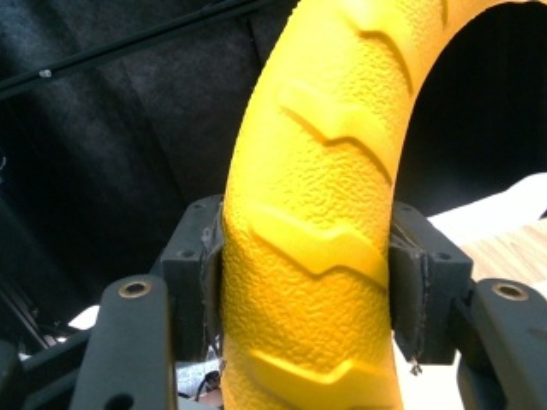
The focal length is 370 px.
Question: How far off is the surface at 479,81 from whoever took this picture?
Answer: Approximately 118.5 cm

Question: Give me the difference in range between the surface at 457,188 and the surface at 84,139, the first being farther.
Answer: Approximately 22.5 cm

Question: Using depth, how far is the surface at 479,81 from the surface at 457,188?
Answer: Approximately 36.3 cm

